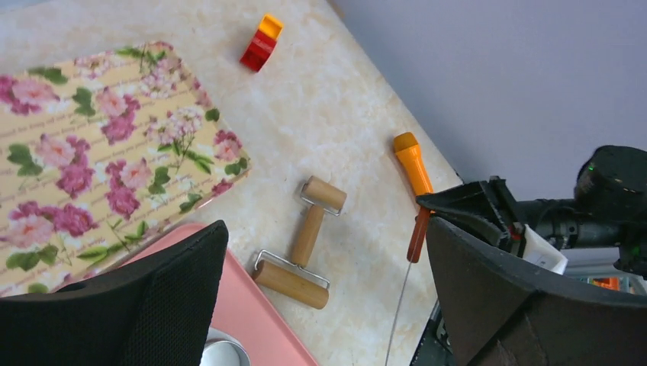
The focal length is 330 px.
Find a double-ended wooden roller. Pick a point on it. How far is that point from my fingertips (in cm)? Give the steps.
Where the fingertips would meet: pixel (328, 225), depth ≈ 14.9 cm
Double-ended wooden roller: pixel (326, 198), depth ≈ 49.6 cm
Forward = object depth − fingertip depth = 49.6 − 14.9 = 34.7 cm
Right of the fingertips ≈ -0.3 cm
Down from the fingertips ≈ 0.4 cm
Total distance = √(forward² + right² + down²) = √(34.7² + (-0.3)² + 0.4²) = 34.7 cm
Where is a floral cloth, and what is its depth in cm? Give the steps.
Location: (122, 152)
Opposite edges: (87, 57), (129, 251)
Apparent span = √((129 − 87)² + (251 − 57)²) = 198 px
Physical span ≈ 23.0 cm
Distance = focal length × physical span ÷ apparent span = 330 × 23.0 ÷ 198 = 38.3 cm
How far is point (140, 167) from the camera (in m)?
0.38
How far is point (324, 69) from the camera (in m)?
0.61
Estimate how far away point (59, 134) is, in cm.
34.7
